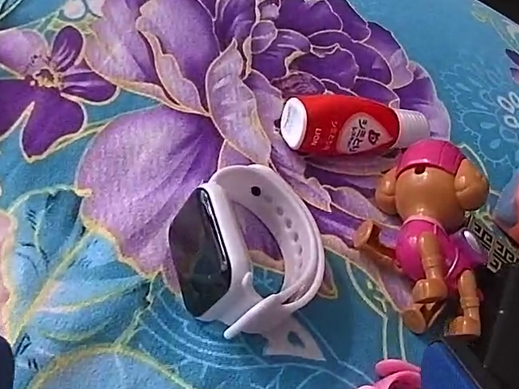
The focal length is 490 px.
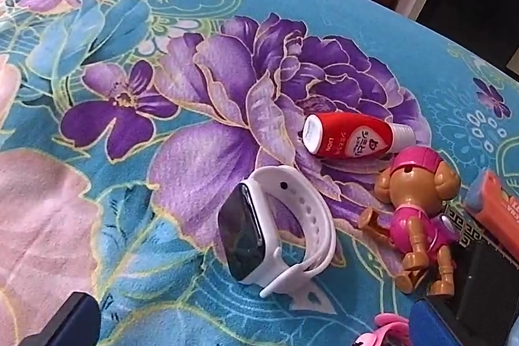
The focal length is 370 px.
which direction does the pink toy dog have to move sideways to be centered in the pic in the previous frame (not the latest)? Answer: left
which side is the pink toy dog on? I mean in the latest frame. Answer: right
